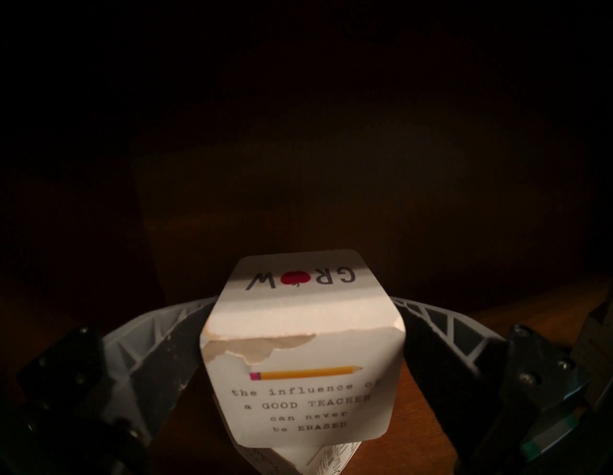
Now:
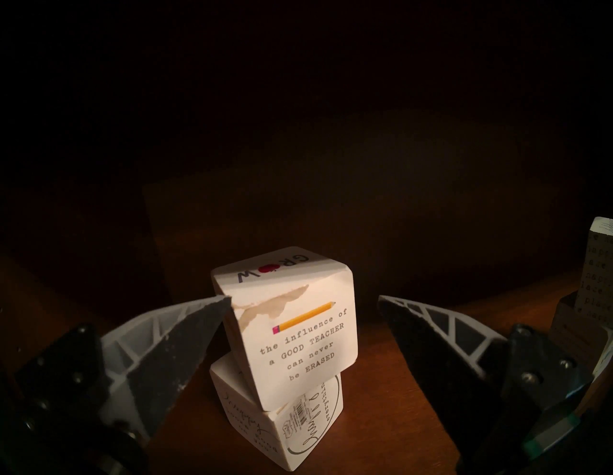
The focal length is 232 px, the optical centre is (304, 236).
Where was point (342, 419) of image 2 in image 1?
[365, 446]
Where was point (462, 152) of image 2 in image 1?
[493, 148]
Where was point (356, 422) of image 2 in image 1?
[382, 447]
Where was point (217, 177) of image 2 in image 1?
[221, 154]
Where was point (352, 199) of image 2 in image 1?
[375, 189]
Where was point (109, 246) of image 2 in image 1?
[90, 231]
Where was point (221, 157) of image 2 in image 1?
[228, 131]
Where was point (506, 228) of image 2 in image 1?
[526, 232]
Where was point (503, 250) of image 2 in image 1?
[521, 255]
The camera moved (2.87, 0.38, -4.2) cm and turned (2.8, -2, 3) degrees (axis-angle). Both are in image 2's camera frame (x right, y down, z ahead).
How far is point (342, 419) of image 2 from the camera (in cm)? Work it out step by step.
Match in image 1: (365, 446)
Lens distortion: too large to triangulate
Depth by eye ≈ 18.9 cm
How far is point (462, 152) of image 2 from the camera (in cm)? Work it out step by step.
Match in image 1: (493, 148)
Lens distortion: too large to triangulate
Depth by eye ≈ 32.1 cm
